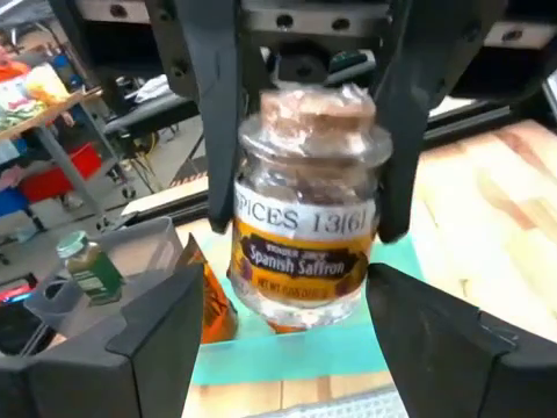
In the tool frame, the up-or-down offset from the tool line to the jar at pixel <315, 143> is 4.1 cm up.
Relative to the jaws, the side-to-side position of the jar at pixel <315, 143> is 0.4 cm right.
